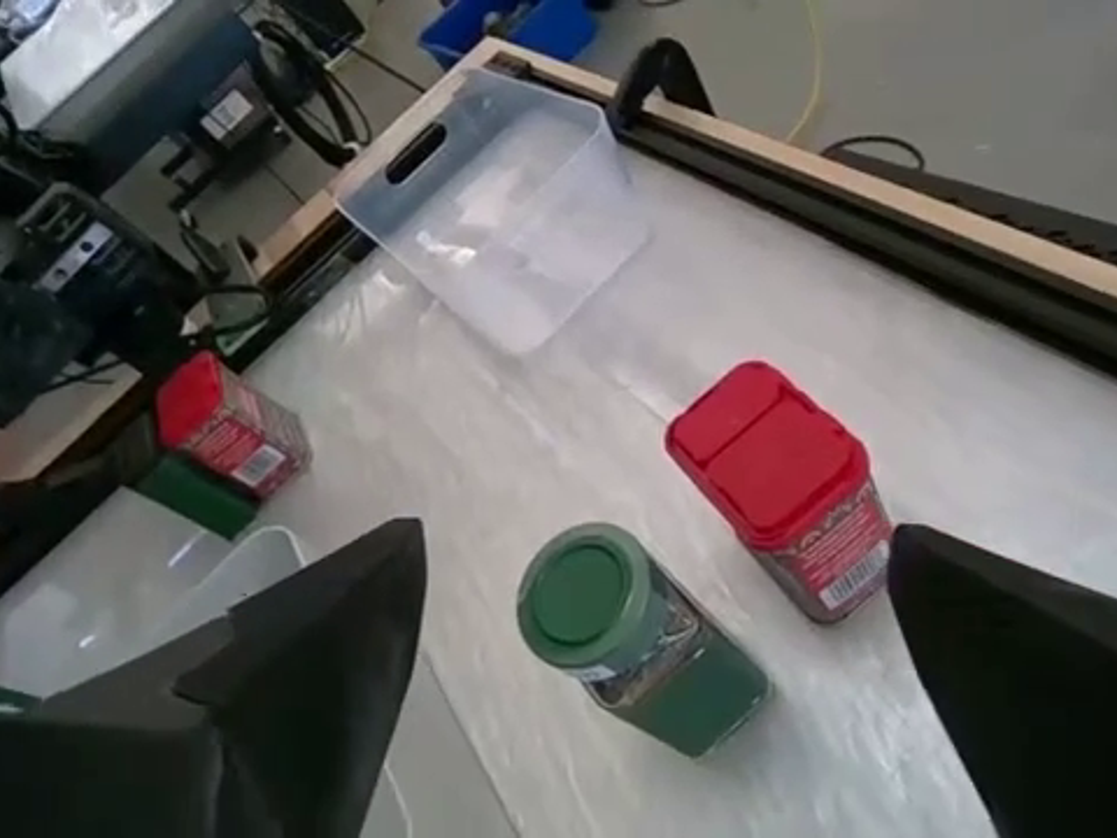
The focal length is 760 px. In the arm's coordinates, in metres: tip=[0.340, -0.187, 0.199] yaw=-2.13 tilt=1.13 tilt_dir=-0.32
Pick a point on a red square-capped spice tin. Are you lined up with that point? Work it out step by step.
Red square-capped spice tin: at (780, 489)
Where the gripper would land if lowered straight down: below the image
Gap right in the image ≈ -0.002 m
Gap up in the image ≈ 0.084 m
Image right, in the arm's axes = (cos(yaw), sin(yaw)) = (cos(-2.13), sin(-2.13)) = (-0.531, -0.848)
Image up, in the arm's axes = (-sin(yaw), cos(yaw)) = (0.848, -0.531)
Move = gap right · image right + gap up · image up = -0.002 · (-0.531, -0.848) + 0.084 · (0.848, -0.531) = (0.072, -0.043) m
Goal = tip + move = (0.340, -0.187) + (0.072, -0.043) = (0.412, -0.230) m
Length of the move = √(0.072² + (-0.043)²) = 0.084 m
Lined up (within 0.02 m)? 0.084 ≥ 0.02, so no
